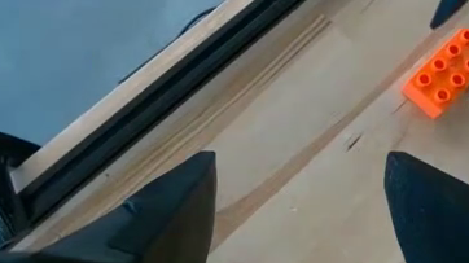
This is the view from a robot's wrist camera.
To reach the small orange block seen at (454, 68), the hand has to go right.
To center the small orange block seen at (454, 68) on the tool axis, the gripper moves 0.118 m right and 0.024 m down.
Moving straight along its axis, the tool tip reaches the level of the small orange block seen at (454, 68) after 0.189 m.
